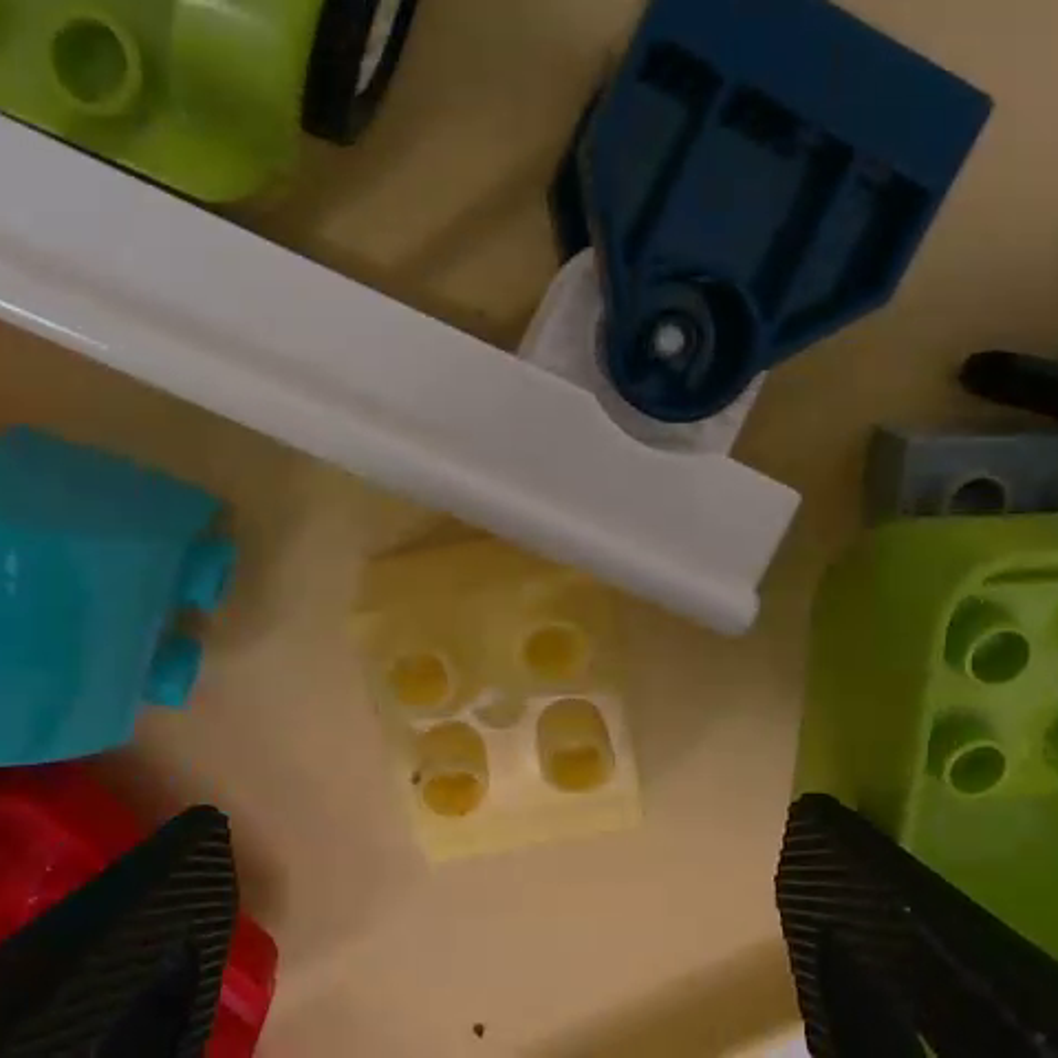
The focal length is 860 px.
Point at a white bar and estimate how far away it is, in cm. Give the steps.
Location: (287, 397)
Endpoints: (223, 414), (297, 254)
Size in pixels = √((297 − 223)² + (414 − 254)²) = 176 px
Physical size ≈ 1.6 cm
Distance from the camera = focal length × physical size ÷ size in pixels = 860 × 1.6 ÷ 176 = 7.8 cm
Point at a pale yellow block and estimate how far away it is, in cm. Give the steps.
Location: (499, 693)
Endpoints: (473, 539), (528, 843)
Size in pixels = √((528 − 473)² + (843 − 539)²) = 309 px
Physical size ≈ 4.5 cm
Distance from the camera = focal length × physical size ÷ size in pixels = 860 × 4.5 ÷ 309 = 12.5 cm
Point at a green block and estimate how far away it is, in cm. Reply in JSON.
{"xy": [1041, 726], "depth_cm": 8.9}
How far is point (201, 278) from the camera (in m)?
0.08
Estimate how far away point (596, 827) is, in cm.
12.7
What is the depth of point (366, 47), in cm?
8.8
